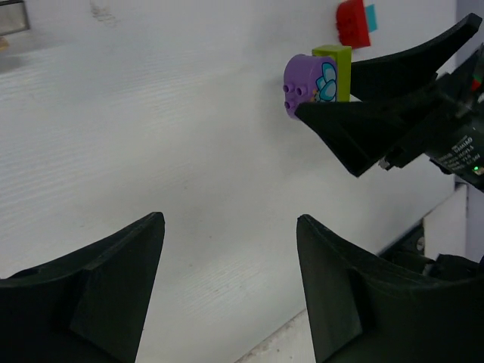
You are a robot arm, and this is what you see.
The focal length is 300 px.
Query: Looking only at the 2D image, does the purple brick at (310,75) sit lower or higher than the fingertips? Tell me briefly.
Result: The purple brick at (310,75) is higher in the 2D image.
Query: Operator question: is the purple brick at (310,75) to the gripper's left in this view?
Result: no
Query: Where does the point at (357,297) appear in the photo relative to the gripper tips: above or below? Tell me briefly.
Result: The point at (357,297) appears below the gripper tips in the photo.
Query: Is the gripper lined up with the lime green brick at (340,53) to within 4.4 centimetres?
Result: no
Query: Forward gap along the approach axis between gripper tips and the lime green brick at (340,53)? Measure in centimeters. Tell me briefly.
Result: Roughly 17.5 centimetres ahead of the tips.
